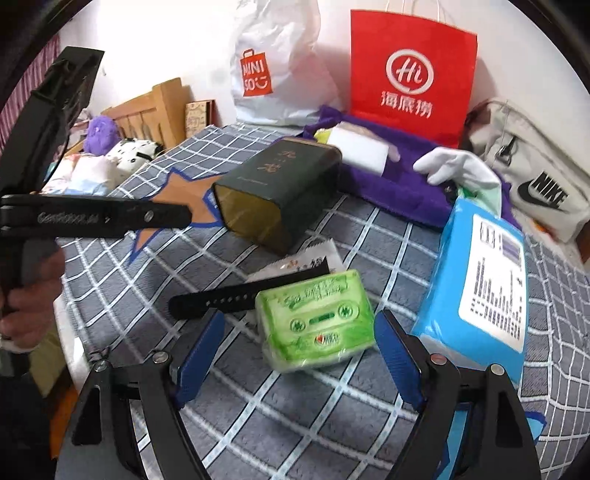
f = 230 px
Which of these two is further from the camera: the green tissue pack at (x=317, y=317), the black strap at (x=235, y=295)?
The black strap
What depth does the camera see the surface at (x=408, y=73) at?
26.5 centimetres
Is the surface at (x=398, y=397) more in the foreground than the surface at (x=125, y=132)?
Yes
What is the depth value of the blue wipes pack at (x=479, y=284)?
11.5 centimetres
